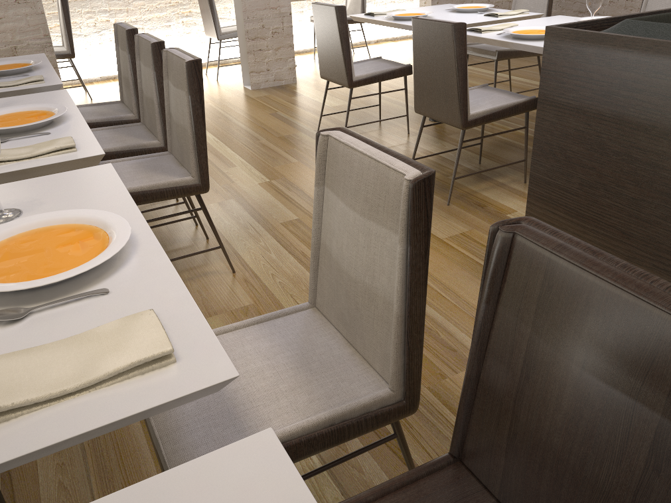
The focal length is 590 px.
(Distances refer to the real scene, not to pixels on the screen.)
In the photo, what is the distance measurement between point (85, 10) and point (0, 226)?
570 centimetres

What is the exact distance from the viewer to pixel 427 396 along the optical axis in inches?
72.1

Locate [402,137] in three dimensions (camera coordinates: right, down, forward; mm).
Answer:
(472, -807, 4114)

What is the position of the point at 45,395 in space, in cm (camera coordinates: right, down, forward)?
(-37, 18, 76)

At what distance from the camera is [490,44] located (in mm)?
3141

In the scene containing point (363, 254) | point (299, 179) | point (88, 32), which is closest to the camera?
point (363, 254)

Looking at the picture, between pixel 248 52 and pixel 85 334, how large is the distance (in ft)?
16.4

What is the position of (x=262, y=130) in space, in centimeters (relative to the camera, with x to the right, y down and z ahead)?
(-55, -92, 441)

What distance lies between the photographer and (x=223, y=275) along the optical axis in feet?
8.31

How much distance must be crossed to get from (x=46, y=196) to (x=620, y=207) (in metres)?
1.68

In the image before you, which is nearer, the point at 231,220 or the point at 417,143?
the point at 231,220

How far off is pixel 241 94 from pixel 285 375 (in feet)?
15.2

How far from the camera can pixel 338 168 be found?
4.07ft

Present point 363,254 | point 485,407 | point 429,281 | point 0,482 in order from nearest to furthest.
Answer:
point 485,407 < point 363,254 < point 0,482 < point 429,281

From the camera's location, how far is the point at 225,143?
417 centimetres

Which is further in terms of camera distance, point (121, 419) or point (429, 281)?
point (429, 281)

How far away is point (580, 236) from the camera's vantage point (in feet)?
6.79

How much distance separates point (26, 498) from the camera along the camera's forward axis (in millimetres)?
1566

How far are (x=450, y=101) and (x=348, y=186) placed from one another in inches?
73.7

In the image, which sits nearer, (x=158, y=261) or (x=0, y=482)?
(x=158, y=261)

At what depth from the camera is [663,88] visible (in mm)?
1653

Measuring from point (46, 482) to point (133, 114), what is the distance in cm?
210

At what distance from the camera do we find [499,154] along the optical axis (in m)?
3.70
